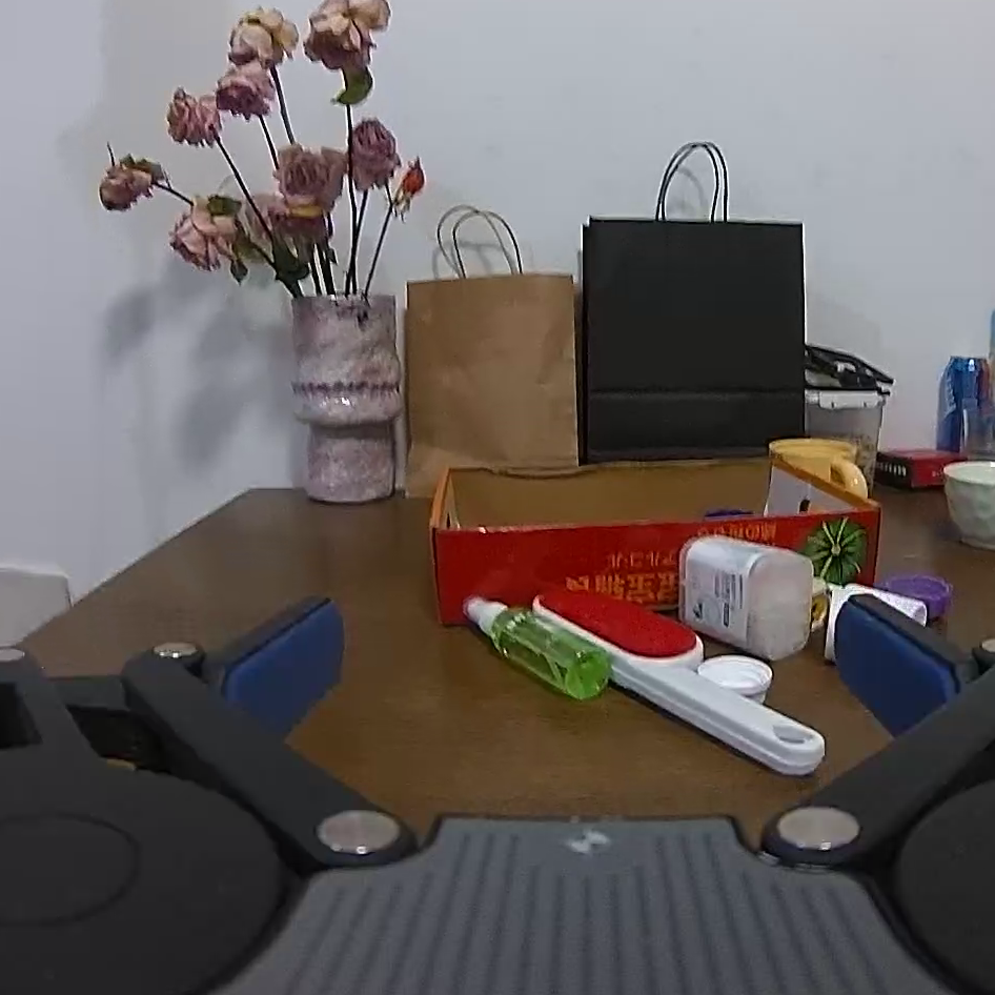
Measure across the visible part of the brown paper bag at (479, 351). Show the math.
Physical size ≈ 20.9 cm
Edge pixels: (405, 352), (574, 350)
Size in the image = sqrt((574 - 405)^2 + (352 - 350)^2) = 169 px
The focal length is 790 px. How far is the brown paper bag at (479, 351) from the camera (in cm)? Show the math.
Distance = focal length * physical size / size in the image = 790 * 20.9 / 169 = 97.7 cm
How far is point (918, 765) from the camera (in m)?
0.069
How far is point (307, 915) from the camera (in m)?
0.047
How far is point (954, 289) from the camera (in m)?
1.015
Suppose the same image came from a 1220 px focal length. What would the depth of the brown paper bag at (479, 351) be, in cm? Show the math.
Distance = focal length * physical size / size in the image = 1220 * 20.9 / 169 = 150.9 cm
